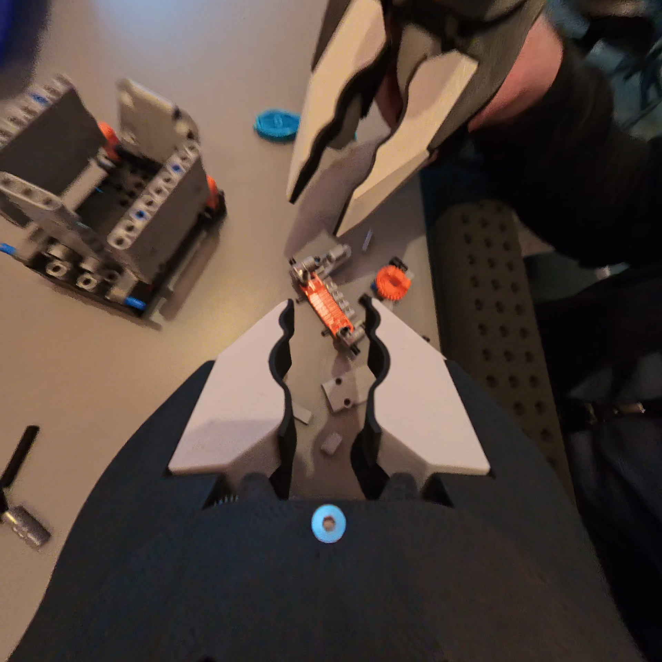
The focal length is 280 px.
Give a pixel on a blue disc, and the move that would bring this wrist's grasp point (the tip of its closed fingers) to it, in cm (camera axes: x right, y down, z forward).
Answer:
(276, 125), offset (-4.7, -16.4, 9.1)

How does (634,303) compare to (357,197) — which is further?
(634,303)

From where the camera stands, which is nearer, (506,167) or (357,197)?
(357,197)

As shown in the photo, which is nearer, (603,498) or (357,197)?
(357,197)

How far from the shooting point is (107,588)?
0.138 ft

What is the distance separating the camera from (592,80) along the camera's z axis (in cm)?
21.3

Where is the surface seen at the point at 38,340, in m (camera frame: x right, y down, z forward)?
(-0.176, 0.006, 0.167)

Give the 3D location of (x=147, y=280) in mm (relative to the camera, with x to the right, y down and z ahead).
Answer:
(-103, -28, 155)

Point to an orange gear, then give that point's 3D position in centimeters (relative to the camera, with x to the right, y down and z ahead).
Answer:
(393,283), at (5.2, -4.0, 23.2)

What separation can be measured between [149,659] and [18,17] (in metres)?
0.397

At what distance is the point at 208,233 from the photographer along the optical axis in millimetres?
212

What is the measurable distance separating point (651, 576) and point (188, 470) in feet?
1.128

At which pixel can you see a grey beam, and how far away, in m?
(344, 302), 0.217 m

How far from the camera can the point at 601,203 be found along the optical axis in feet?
0.884

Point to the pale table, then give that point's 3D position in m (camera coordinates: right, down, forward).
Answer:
[222, 53], at (-0.101, -0.256, 0.257)

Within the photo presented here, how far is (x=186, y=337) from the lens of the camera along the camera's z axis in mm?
190

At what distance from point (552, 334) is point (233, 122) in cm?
38.1

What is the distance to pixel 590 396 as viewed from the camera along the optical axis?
25.4cm

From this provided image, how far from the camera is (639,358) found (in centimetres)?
22.8

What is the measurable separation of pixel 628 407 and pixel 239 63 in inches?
18.10

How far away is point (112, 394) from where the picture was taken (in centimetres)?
17.1
